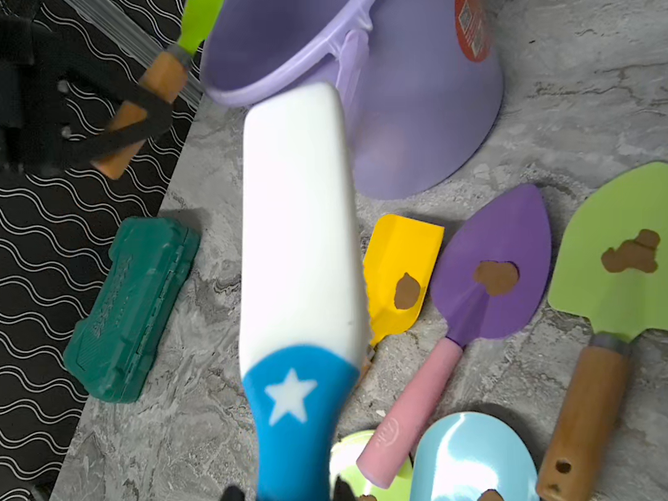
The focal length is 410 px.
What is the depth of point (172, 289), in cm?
56.4
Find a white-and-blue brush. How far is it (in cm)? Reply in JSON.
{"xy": [297, 220], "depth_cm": 11.5}
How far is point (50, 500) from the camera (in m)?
0.613
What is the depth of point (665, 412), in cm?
21.1
